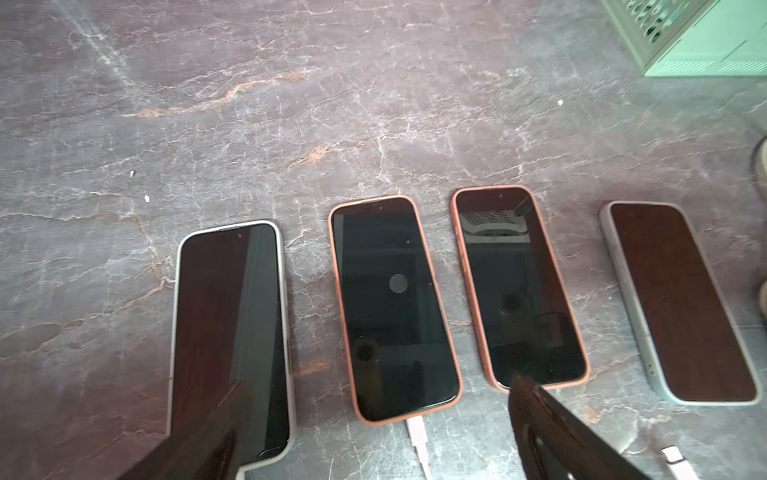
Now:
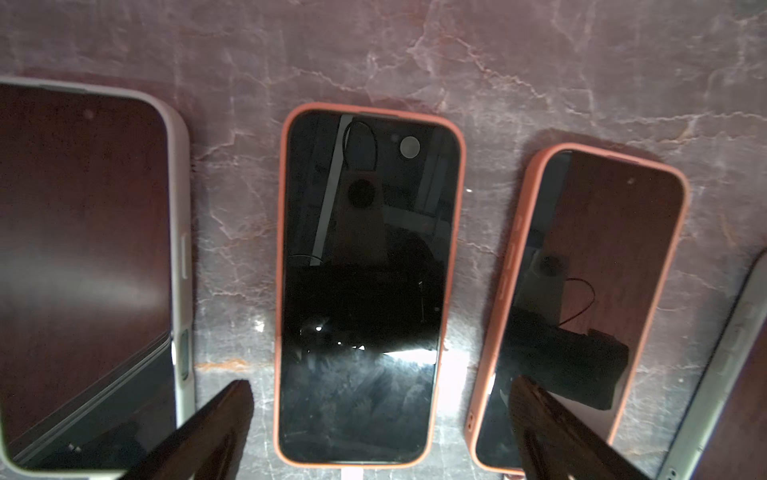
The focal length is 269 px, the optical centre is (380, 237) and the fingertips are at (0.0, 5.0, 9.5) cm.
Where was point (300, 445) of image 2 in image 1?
[374, 409]
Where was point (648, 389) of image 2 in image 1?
[593, 309]
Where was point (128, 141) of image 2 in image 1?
[258, 242]
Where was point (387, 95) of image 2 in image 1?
[372, 196]
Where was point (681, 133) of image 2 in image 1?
[517, 173]
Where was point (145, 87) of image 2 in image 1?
[259, 222]
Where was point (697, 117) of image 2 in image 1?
[521, 165]
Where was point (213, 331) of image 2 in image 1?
[302, 343]
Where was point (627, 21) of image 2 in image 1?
[467, 142]
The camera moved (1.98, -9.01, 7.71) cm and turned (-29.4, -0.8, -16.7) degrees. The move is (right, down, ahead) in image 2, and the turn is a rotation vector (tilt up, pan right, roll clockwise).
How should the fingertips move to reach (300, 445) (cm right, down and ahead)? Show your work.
In image 1: (374, 409)
Lens distortion: small
Without the rotation = (374, 409) rotated by (29.4, 0.8, 16.7) degrees = (355, 247)
Shift in y = 247 − 445 = -198 px
Pixels from centre = 247 − 237 = 10 px
Depth = (focal length × move down − pixels from centre × move ahead) / shift = (269 × (-9.01) − 10 × 7.71) / (-198) = (-2423.69 − 77.1) / (-198) = -2500.79 / (-198) = 12.6 cm
Right of the camera ≈ -3.8 cm
Down from the camera ≈ 9.1 cm
From the fingertips = (right, down, depth) − fingertips = (-3.8, 9.1, 12.6) − (0.0, 5.0, 9.5) = (-3.8, 4.1, 3.1) cm
Is that point where the fingertips would close? no
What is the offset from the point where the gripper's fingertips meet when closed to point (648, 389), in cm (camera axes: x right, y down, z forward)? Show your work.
In image 1: (593, 309)
Lens distortion: small
Without the rotation = (593, 309) rotated by (29.4, 0.8, 16.7) degrees = (578, 227)
Shift in y = 227 − 389 = -162 px
Pixels from centre = 227 − 237 = -10 px
Depth = (focal length × move down − pixels from centre × move ahead) / shift = (269 × (-9.01) − (-10) × 7.71) / (-162) = (-2423.69 − (-77.1)) / (-162) = -2346.59 / (-162) = 14.5 cm
Right of the camera ≈ 14.5 cm
Down from the camera ≈ 7.7 cm
From the fingertips = (right, down, depth) − fingertips = (14.5, 7.7, 14.5) − (0.0, 5.0, 9.5) = (14.5, 2.7, 5.0) cm
Is that point where the fingertips would close? no
